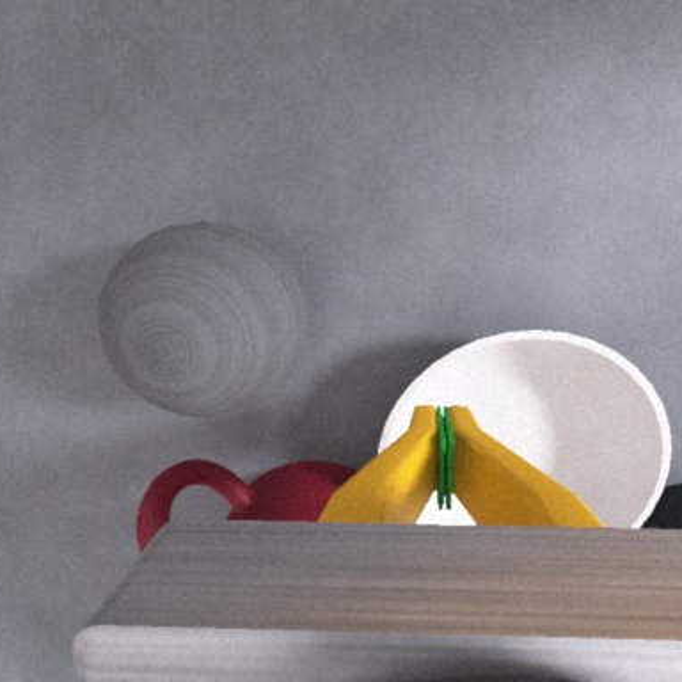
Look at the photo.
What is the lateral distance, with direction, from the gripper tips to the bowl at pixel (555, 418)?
Probably 5.4 centimetres to the right.
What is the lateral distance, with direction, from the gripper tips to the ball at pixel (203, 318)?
Probably 6.8 centimetres to the left.
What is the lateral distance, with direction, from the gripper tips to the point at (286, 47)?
Probably 5.6 centimetres to the left.
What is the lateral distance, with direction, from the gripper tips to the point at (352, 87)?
Probably 3.2 centimetres to the left.
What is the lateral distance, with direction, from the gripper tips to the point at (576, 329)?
Probably 6.0 centimetres to the right.
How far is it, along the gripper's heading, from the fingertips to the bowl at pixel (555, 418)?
Around 4.9 centimetres to go.
